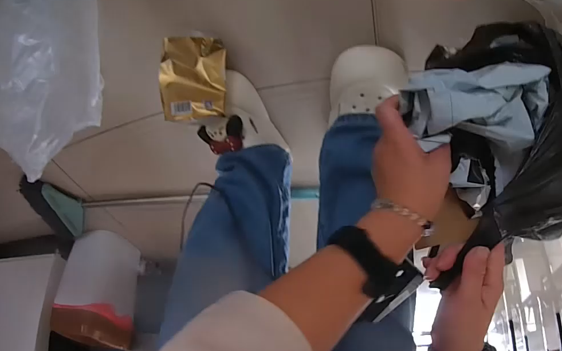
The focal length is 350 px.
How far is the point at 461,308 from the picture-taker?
246 mm

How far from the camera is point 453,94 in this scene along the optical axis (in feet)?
0.844

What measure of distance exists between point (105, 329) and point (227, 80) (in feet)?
2.525

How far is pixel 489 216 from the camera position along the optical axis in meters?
0.257

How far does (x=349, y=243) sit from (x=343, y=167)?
26.9 cm

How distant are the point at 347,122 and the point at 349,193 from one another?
109mm

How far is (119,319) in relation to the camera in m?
0.886

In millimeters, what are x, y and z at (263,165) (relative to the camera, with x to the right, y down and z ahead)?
(-27, -16, 549)

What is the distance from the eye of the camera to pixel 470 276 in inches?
9.72

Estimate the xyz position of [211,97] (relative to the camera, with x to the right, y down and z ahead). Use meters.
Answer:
(-0.103, -0.115, 0.498)

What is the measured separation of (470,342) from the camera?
23.4 centimetres

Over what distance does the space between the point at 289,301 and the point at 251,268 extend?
21.0 centimetres

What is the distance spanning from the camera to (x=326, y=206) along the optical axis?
527 mm

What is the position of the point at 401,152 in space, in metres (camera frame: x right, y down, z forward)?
(0.102, -0.022, 0.291)

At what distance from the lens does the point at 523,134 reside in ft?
0.913

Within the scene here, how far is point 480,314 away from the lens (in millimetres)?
237
